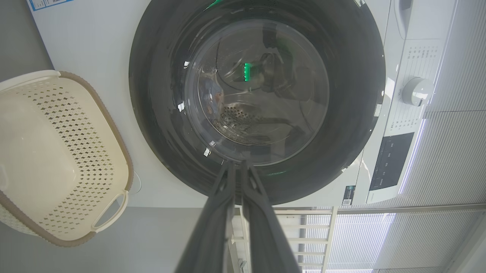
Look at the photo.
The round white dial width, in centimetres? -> 5.4 centimeters
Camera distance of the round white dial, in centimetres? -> 36.3 centimeters
